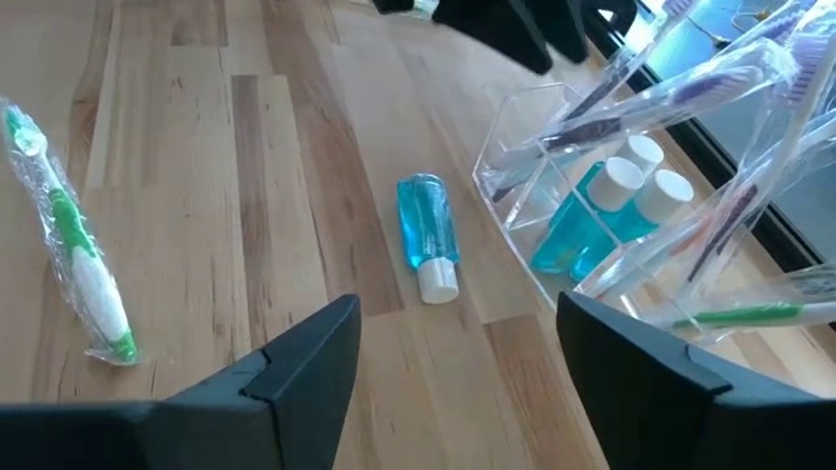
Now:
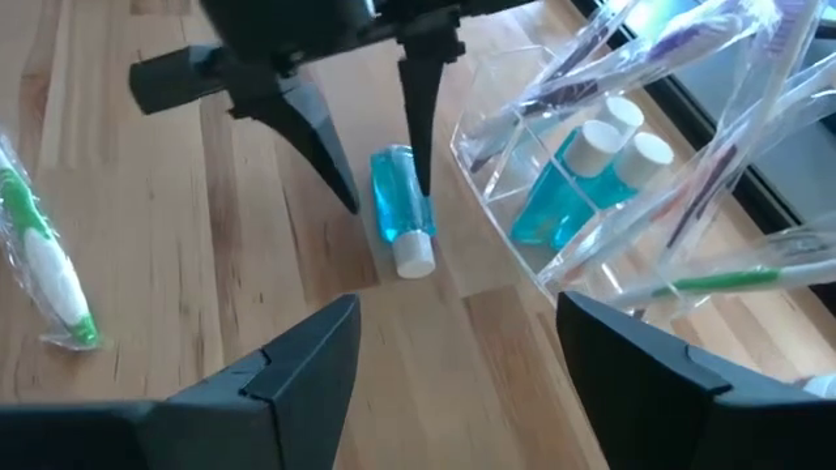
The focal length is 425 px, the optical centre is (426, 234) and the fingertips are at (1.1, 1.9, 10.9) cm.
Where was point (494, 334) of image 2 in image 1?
[514, 361]
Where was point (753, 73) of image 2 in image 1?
[772, 119]
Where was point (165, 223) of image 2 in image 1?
[200, 244]
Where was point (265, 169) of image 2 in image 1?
[295, 192]
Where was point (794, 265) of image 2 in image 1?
[815, 303]
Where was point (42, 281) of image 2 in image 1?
[87, 297]
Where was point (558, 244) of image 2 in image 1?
[578, 275]
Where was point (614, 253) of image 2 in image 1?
[634, 285]
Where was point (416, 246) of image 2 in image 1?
[440, 272]
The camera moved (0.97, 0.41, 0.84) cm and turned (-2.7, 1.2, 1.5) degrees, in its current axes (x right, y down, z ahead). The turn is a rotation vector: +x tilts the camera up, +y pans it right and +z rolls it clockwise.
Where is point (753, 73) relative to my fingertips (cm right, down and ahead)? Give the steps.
In image 1: (772, 119)
Lens distortion: small
Corrected for the turn = (772, 119) rotated by (2.7, -1.2, -1.5) degrees = (759, 90)
Shift in y = 90 - 73 = 17 px
Pixels from centre = 90 - 234 = -144 px
Depth = (focal length * move down - pixels from centre * move ahead) / shift = (425 * 0.41 - (-144) * 0.84) / 17 = (174.25 - (-120.96)) / 17 = 295.21 / 17 = 17.4 cm
Right of the camera ≈ 13.6 cm
Down from the camera ≈ -6.7 cm
Offset = (right, down, depth) - fingertips = (13.6, -6.7, 17.4) - (1.1, 1.9, 10.9) = (12.5, -8.6, 6.5) cm
Would the fingertips close on that exact spot? no
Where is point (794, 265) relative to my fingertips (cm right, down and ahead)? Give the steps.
In image 1: (815, 303)
Lens distortion: small
Corrected for the turn = (815, 303) rotated by (2.7, -1.2, -1.5) degrees = (798, 272)
Shift in y = 272 - 265 = 7 px, too small to triangulate
Depth by eye ≈ 15.0 cm
Right of the camera ≈ 13.2 cm
Down from the camera ≈ 1.1 cm
Offset = (right, down, depth) - fingertips = (13.2, 1.1, 15.0) - (1.1, 1.9, 10.9) = (12.1, -0.8, 4.1) cm
Would the fingertips close on that exact spot? no
